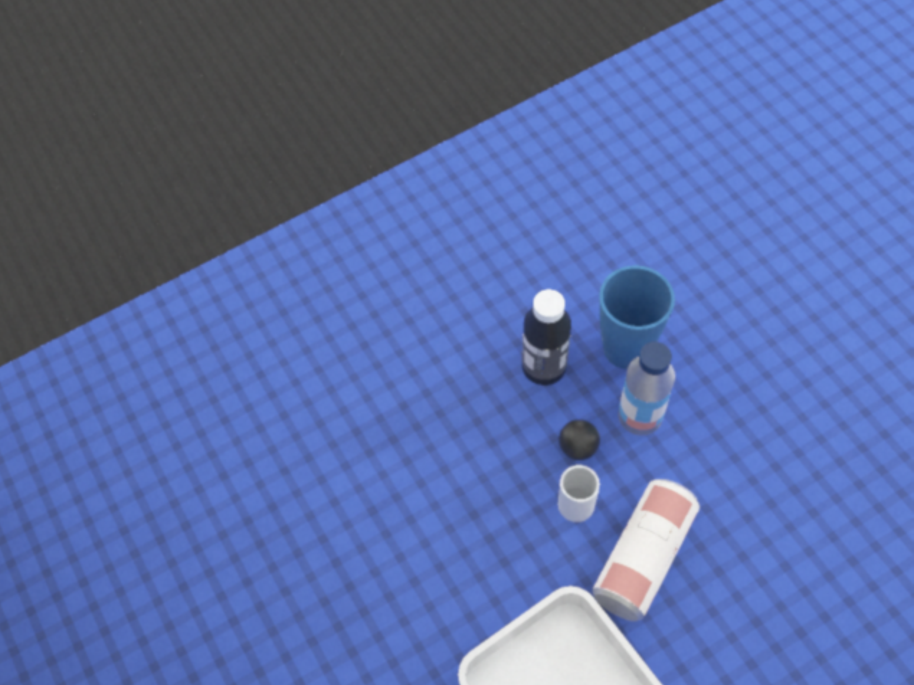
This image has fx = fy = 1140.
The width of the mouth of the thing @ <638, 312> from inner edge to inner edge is 0.07 meters.
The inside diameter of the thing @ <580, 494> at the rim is 0.03 meters.
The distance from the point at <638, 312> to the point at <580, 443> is 0.17 meters.
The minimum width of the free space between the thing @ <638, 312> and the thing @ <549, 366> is 0.03 meters.
